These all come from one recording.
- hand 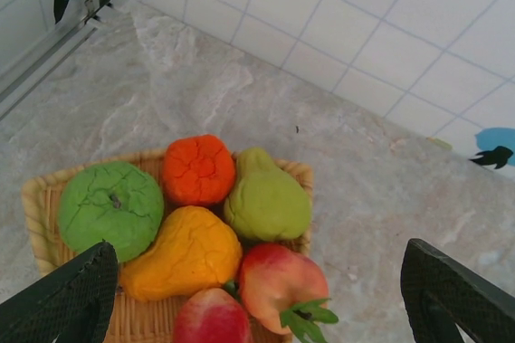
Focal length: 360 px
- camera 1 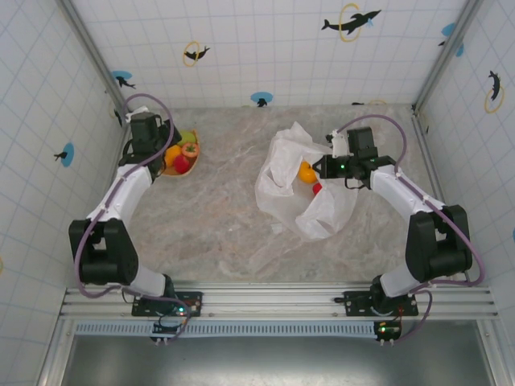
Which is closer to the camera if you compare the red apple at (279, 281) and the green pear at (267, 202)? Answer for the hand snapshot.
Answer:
the red apple
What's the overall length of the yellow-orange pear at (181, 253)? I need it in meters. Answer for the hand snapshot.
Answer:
around 0.072 m
